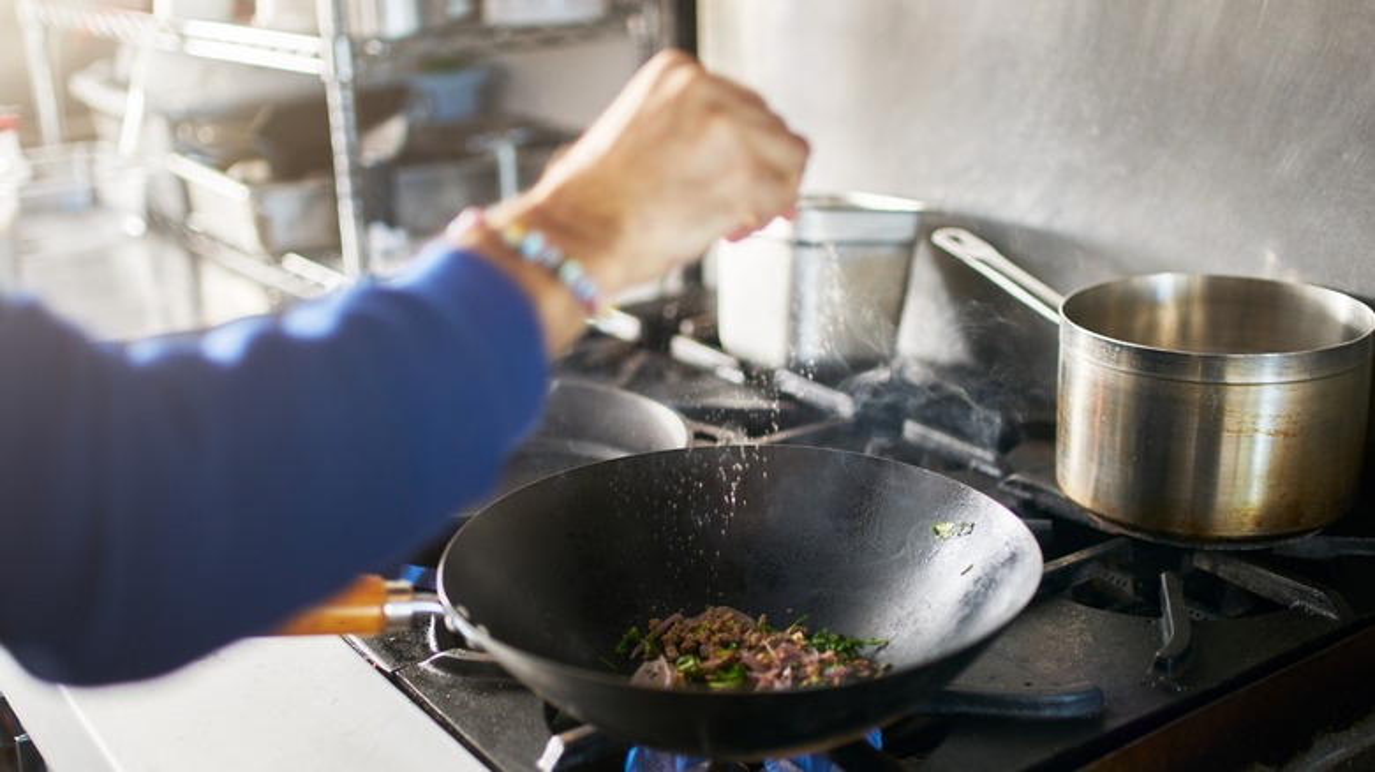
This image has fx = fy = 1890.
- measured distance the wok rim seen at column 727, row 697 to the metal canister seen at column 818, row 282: 657 millimetres
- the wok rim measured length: 287 millimetres
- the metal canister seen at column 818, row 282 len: 189 millimetres
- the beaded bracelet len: 72 millimetres
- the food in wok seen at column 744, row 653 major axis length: 149 millimetres
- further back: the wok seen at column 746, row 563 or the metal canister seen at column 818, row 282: The metal canister
